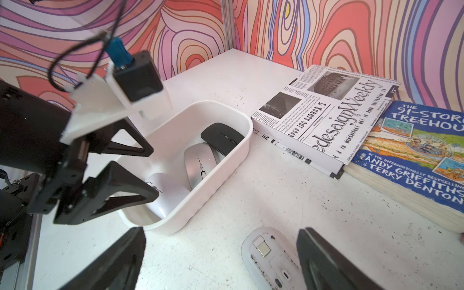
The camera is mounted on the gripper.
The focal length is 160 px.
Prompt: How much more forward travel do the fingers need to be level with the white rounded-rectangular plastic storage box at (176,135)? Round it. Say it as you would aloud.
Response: Twenty-eight centimetres

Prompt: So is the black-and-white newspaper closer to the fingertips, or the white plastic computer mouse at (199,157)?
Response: The white plastic computer mouse

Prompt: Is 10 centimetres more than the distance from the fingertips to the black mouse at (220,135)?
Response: No

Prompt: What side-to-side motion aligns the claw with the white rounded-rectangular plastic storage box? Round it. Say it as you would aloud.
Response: Left: eleven centimetres

